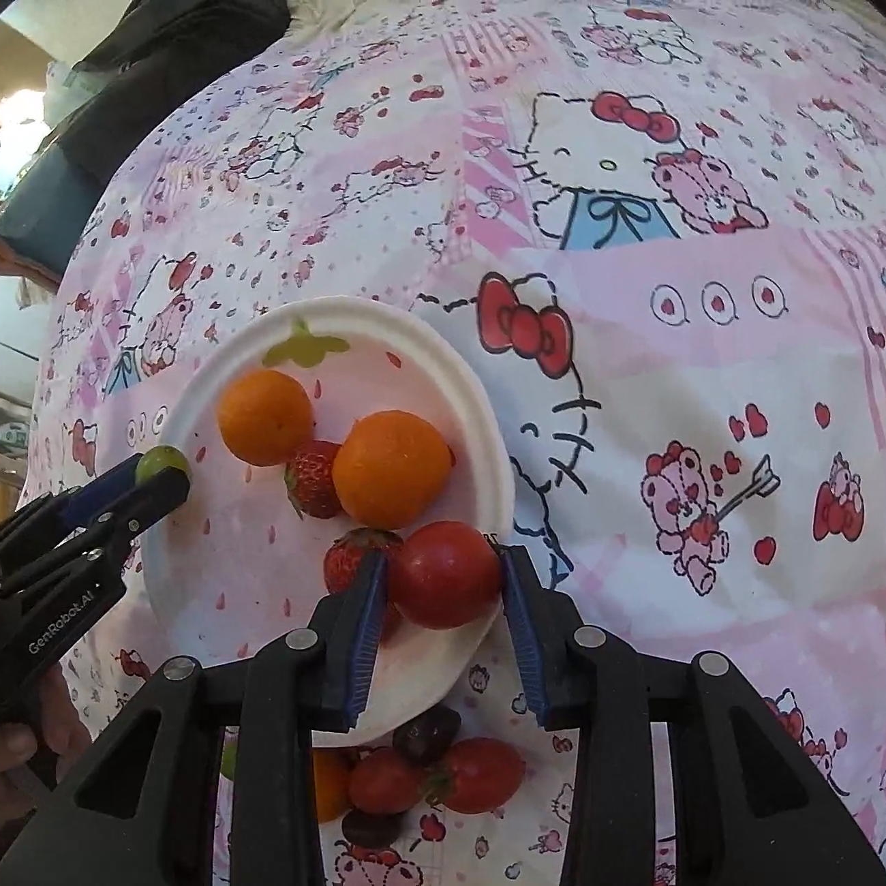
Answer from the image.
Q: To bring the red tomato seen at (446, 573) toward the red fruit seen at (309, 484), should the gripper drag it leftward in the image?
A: Yes
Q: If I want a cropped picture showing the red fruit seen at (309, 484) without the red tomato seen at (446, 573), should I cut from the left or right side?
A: Right
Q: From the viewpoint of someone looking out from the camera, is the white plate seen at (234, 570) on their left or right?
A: Left
